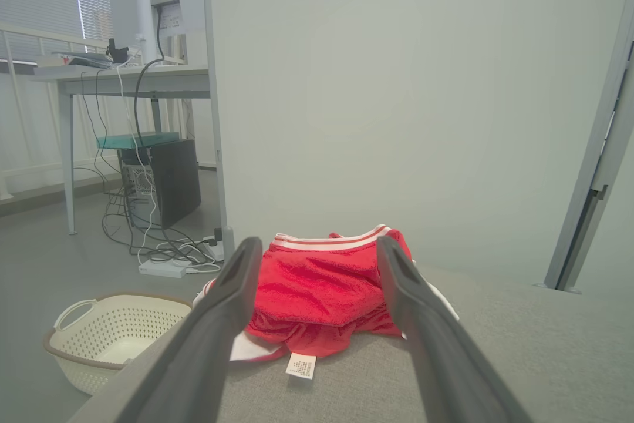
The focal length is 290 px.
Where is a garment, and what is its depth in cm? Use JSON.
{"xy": [315, 284], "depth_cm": 30.2}
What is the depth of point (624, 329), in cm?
33.9
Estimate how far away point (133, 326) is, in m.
0.808
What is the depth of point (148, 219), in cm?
157.5
